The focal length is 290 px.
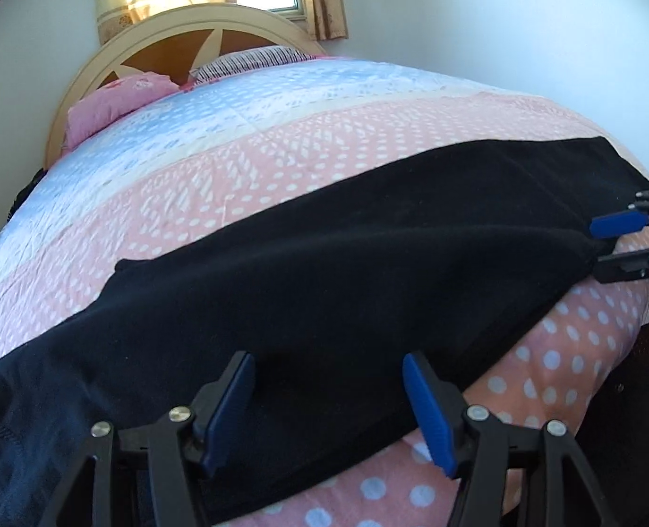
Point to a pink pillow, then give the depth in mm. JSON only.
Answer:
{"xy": [113, 97], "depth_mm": 890}

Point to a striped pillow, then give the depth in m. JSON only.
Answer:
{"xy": [250, 60], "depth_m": 1.199}

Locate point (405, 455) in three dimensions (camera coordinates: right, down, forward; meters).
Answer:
(0.033, 0.077, 0.094)

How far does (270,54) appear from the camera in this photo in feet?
4.030

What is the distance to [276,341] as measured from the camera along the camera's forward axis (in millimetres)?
120

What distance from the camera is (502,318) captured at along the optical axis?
119mm

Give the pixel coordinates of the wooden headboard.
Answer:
(184, 38)

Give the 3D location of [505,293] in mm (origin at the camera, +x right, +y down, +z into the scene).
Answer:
(93, 14, 127)

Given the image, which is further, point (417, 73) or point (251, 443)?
point (417, 73)

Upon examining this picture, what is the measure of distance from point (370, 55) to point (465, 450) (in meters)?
2.379

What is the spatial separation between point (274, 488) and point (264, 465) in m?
0.010

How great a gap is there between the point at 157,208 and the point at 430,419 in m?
0.293

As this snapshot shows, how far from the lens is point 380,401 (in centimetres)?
10.4

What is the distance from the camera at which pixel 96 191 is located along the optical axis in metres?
0.337

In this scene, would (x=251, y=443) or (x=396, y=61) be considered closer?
(x=251, y=443)

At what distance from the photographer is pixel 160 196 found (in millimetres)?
274

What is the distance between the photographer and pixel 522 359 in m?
0.114

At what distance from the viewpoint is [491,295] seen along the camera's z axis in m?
0.126
